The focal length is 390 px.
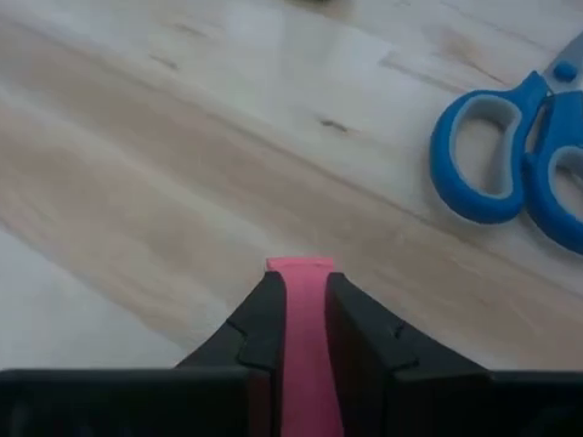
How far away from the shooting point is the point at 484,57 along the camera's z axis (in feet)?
0.60

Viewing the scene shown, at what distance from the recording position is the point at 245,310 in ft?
0.26

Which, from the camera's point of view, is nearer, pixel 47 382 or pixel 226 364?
pixel 47 382

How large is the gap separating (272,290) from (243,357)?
0.03 meters

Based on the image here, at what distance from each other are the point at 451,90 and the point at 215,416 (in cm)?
16.6

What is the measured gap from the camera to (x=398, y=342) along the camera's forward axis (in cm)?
6.8

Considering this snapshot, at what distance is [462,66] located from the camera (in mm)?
177

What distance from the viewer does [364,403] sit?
72mm

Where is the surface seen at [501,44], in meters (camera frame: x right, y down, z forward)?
(0.098, -0.082, 0.191)

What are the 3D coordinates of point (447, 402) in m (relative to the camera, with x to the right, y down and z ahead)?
(0.018, 0.021, 0.046)

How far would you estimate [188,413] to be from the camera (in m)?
0.04

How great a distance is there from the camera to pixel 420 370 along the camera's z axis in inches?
2.33

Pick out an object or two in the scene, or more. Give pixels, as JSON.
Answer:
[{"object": "small pink eraser", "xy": [300, 318]}]

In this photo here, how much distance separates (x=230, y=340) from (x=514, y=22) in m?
0.22

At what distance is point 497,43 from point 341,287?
6.36 inches

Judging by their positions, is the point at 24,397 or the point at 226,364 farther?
the point at 226,364

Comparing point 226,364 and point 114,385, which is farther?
point 226,364

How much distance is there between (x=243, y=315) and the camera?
78mm
